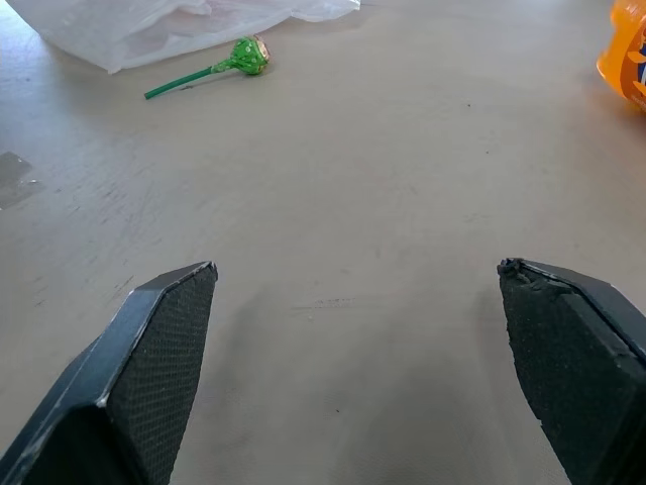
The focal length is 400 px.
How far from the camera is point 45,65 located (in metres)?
0.258

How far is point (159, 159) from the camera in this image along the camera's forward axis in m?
0.174

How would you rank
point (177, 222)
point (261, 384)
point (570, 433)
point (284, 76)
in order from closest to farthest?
point (570, 433)
point (261, 384)
point (177, 222)
point (284, 76)

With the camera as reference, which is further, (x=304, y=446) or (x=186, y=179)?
(x=186, y=179)

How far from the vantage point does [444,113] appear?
192 mm

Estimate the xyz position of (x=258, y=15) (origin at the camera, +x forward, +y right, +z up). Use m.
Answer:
(0.283, -0.042, 0.162)

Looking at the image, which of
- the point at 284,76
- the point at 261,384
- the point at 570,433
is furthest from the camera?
the point at 284,76

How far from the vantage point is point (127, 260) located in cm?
13.5

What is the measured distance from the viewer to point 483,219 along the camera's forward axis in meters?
0.141

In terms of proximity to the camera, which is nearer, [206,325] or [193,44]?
[206,325]

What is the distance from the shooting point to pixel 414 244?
0.442ft

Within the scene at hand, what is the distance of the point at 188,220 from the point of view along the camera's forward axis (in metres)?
0.148

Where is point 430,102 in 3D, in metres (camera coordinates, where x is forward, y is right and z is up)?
(0.200, 0.057, 0.070)

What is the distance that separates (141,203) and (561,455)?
0.493 ft

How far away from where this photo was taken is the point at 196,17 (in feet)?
0.919

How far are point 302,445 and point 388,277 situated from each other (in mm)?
55

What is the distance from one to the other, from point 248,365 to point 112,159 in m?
0.122

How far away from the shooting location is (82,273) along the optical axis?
13.2 cm

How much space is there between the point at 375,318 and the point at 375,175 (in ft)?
0.226

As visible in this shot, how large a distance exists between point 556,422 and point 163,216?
0.442 feet

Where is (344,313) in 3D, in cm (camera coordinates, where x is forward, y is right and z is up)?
(11.8, 0.8, -2.1)

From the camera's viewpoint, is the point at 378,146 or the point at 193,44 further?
the point at 193,44

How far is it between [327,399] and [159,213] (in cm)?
9.5
